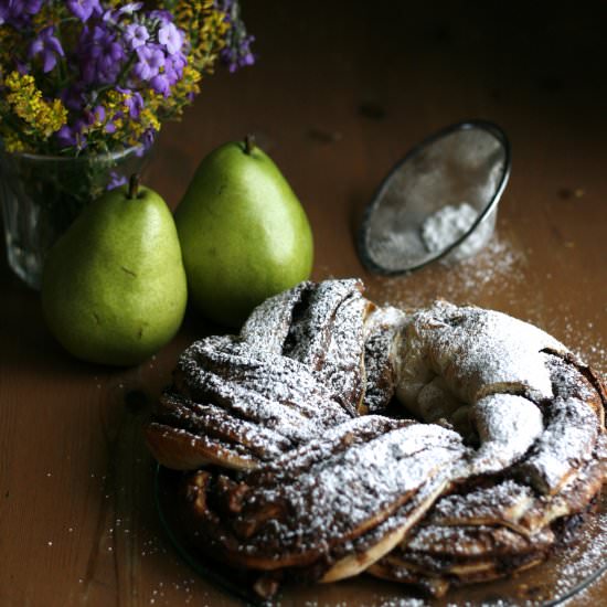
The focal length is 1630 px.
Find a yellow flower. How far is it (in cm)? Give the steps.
Pixel: (34, 106)
Opposite edges: (7, 76), (56, 130)
Span in pixels = √((56 − 7)² + (130 − 76)²) = 73 px
Real span ≈ 3.7 cm
Depth = focal length × real span / span in pixels = 1630 × 3.7 / 73 = 82.6 cm
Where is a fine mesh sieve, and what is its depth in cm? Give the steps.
Pixel: (437, 200)
Opposite edges: (370, 269), (503, 132)
Span in pixels = √((503 − 370)² + (269 − 132)²) = 191 px
Real span ≈ 11.8 cm
Depth = focal length × real span / span in pixels = 1630 × 11.8 / 191 = 100.7 cm
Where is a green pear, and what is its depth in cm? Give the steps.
Pixel: (242, 232)
Opposite edges: (237, 325), (248, 137)
Span in pixels = √((248 − 237)² + (325 − 137)²) = 188 px
Real span ≈ 10.1 cm
Depth = focal length × real span / span in pixels = 1630 × 10.1 / 188 = 87.6 cm
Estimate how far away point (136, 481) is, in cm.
79.5
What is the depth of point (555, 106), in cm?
112.2
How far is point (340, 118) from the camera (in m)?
1.109
